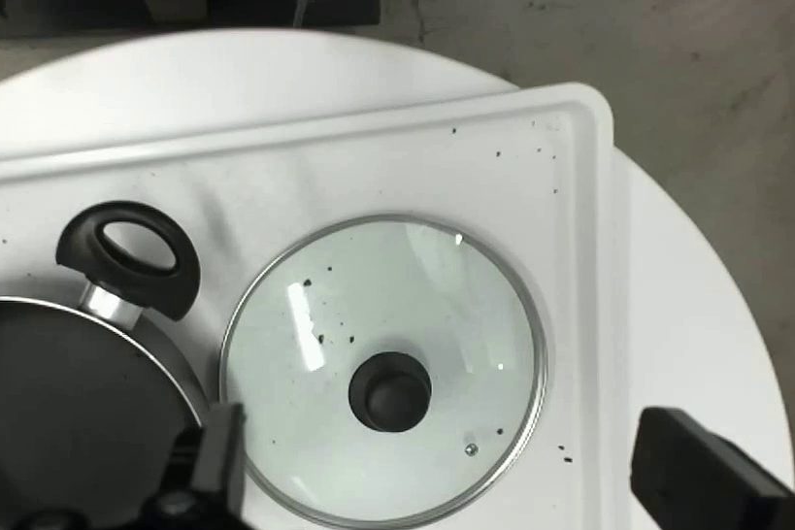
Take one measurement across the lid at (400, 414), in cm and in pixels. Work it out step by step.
Real span ~ 24.4 cm
Edge pixels: (334, 226), (437, 517)
Apparent span = sqrt((437 - 334)**2 + (517 - 226)**2) = 309 px
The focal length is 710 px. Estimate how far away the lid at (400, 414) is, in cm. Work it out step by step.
Distance = focal length * real span / apparent span = 710 * 24.4 / 309 = 56.1 cm
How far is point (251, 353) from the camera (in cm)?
53.0
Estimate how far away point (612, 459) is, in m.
0.559
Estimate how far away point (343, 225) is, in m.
0.512
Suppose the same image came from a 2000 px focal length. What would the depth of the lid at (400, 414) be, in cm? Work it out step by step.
Distance = focal length * real span / apparent span = 2000 * 24.4 / 309 = 157.9 cm
